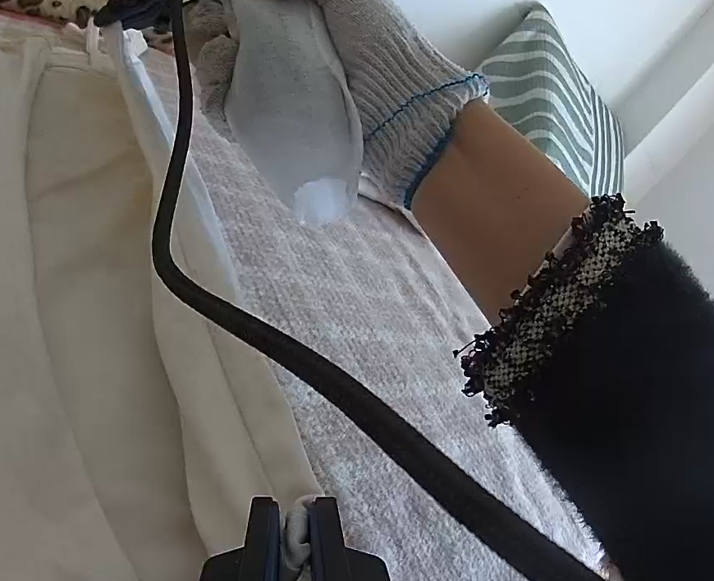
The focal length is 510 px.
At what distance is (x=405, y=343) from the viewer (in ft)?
1.054

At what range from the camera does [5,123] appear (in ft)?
0.684

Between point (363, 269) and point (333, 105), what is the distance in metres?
0.194

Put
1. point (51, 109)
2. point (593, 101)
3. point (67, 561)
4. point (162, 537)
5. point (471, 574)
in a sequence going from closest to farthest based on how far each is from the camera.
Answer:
1. point (67, 561)
2. point (162, 537)
3. point (471, 574)
4. point (51, 109)
5. point (593, 101)

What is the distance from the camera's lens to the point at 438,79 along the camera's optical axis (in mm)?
180

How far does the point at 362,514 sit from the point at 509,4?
3.016 ft

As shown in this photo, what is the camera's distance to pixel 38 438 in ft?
0.406

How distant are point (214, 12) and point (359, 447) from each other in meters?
0.209

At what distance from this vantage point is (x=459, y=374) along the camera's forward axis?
1.128 ft

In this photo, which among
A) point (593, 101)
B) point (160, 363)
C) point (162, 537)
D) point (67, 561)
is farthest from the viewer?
point (593, 101)

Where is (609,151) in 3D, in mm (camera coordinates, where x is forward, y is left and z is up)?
(1086, -610, 355)

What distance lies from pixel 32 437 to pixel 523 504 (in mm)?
271

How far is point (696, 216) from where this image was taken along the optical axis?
3.809ft

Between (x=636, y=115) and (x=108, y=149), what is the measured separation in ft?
4.358

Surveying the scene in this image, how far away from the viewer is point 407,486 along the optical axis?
0.223 meters

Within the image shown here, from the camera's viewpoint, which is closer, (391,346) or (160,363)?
(160,363)

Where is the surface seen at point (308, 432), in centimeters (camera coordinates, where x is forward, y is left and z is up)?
(20.4, 2.0, -5.9)

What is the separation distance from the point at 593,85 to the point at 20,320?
1276 millimetres

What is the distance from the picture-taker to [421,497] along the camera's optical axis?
22.3 cm

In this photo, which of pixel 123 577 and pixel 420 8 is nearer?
pixel 123 577

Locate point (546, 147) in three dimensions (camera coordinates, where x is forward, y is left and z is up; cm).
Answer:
(80.3, -32.6, 25.3)

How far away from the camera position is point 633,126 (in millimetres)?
1162
